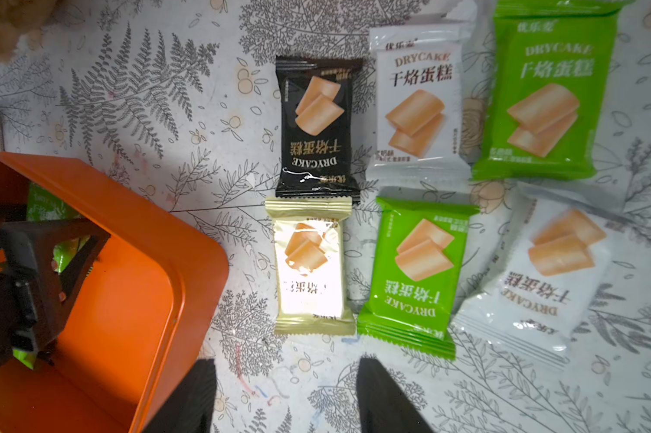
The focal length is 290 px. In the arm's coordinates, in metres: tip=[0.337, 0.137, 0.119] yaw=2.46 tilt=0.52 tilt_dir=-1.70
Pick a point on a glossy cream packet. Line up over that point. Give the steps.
Glossy cream packet: at (314, 310)
Spot straight below the gripper: (329, 293)
Offset right in the picture: about -0.009 m
Offset up in the picture: about -0.013 m
Picture right, in the arm's axes = (cos(yaw), sin(yaw)) = (cos(2.46), sin(2.46)) = (-0.777, 0.630)
Picture up, in the arm's axes = (-sin(yaw), cos(yaw)) = (-0.630, -0.777)
Move = offset right * picture right + offset up * picture up = -0.009 * (-0.777, 0.630) + (-0.013) * (-0.630, -0.777) = (0.015, 0.004) m
Target = tip + move = (0.337, 0.137) + (0.015, 0.004) = (0.352, 0.141) m
Distance to move = sqrt(0.015^2 + 0.004^2) = 0.016 m
Lined up before the move (within 0.02 m)? 0.016 < 0.02, so yes
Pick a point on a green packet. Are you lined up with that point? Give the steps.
Green packet: at (554, 34)
Spot straight below the gripper: (329, 293)
Offset right in the picture: about 0.107 m
Offset up in the picture: about 0.128 m
Picture right, in the arm's axes = (cos(yaw), sin(yaw)) = (cos(2.46), sin(2.46)) = (-0.777, 0.630)
Picture up, in the arm's axes = (-sin(yaw), cos(yaw)) = (-0.630, -0.777)
Move = offset right * picture right + offset up * picture up = 0.107 * (-0.777, 0.630) + 0.128 * (-0.630, -0.777) = (-0.164, -0.032) m
Target = tip + move = (0.337, 0.137) + (-0.164, -0.032) = (0.173, 0.105) m
Distance to move = sqrt((-0.164)^2 + (-0.032)^2) = 0.167 m
Lined up (within 0.02 m)? 0.167 >= 0.02, so no
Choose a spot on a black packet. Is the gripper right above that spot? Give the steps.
Black packet: at (314, 175)
Spot straight below the gripper: (329, 293)
Offset right in the picture: about -0.009 m
Offset up in the picture: about 0.067 m
Picture right, in the arm's axes = (cos(yaw), sin(yaw)) = (cos(2.46), sin(2.46)) = (-0.777, 0.630)
Picture up, in the arm's axes = (-sin(yaw), cos(yaw)) = (-0.630, -0.777)
Move = offset right * picture right + offset up * picture up = -0.009 * (-0.777, 0.630) + 0.067 * (-0.630, -0.777) = (-0.035, -0.058) m
Target = tip + move = (0.337, 0.137) + (-0.035, -0.058) = (0.302, 0.079) m
Distance to move = sqrt((-0.035)^2 + (-0.058)^2) = 0.068 m
Lined up (within 0.02 m)? 0.068 >= 0.02, so no
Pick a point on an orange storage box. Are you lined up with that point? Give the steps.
Orange storage box: at (71, 411)
Spot straight below the gripper: (329, 293)
Offset right in the picture: about -0.219 m
Offset up in the picture: about -0.117 m
Picture right, in the arm's axes = (cos(yaw), sin(yaw)) = (cos(2.46), sin(2.46)) = (-0.777, 0.630)
Picture up, in the arm's axes = (-sin(yaw), cos(yaw)) = (-0.630, -0.777)
Move = offset right * picture right + offset up * picture up = -0.219 * (-0.777, 0.630) + (-0.117) * (-0.630, -0.777) = (0.244, -0.047) m
Target = tip + move = (0.337, 0.137) + (0.244, -0.047) = (0.581, 0.090) m
Distance to move = sqrt(0.244^2 + (-0.047)^2) = 0.248 m
Lined up (within 0.02 m)? 0.248 >= 0.02, so no
